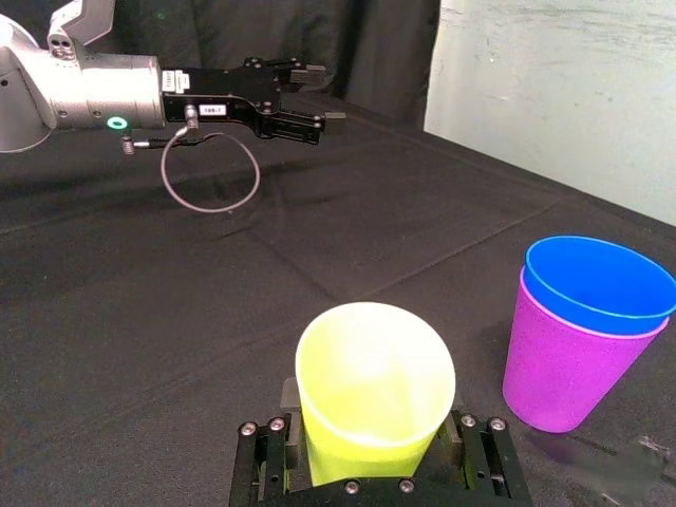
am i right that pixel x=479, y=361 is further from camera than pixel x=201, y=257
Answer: no
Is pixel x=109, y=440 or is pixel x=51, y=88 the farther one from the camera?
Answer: pixel x=51, y=88
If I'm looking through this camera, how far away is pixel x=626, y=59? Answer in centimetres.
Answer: 62.1 cm
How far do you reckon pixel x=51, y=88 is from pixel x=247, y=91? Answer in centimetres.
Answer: 14.1 cm
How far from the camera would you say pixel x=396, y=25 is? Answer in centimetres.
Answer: 79.5 cm
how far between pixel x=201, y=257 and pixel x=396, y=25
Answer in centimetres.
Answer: 66.6 cm
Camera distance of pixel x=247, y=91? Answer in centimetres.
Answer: 34.6 cm
